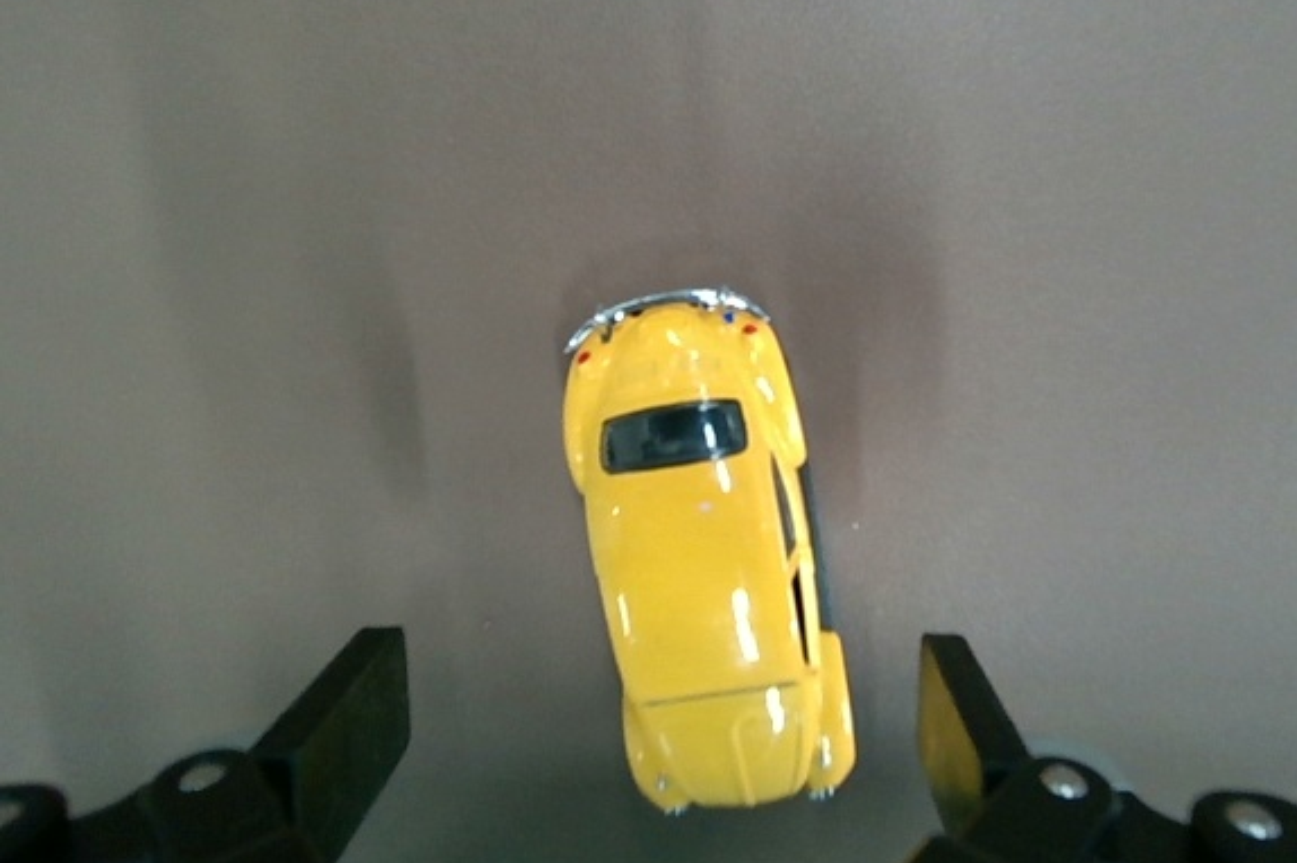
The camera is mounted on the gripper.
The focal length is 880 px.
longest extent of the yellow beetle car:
10.5 centimetres.
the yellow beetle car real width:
4.3 centimetres.
